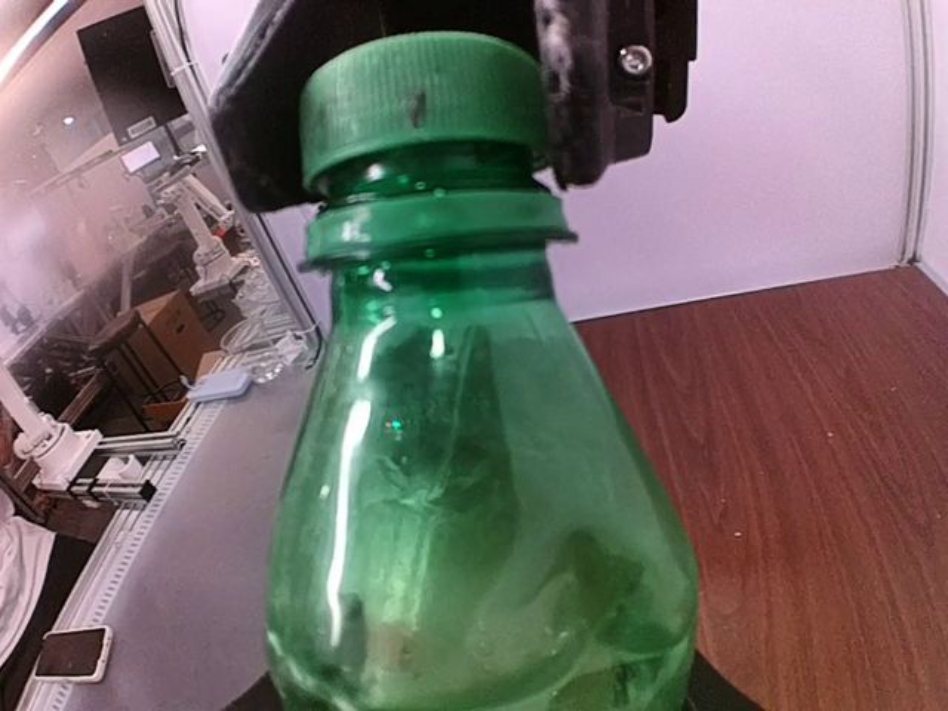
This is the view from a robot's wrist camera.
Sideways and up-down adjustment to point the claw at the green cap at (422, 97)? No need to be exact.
left 0.01 m and up 0.09 m
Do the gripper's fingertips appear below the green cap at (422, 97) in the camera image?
yes
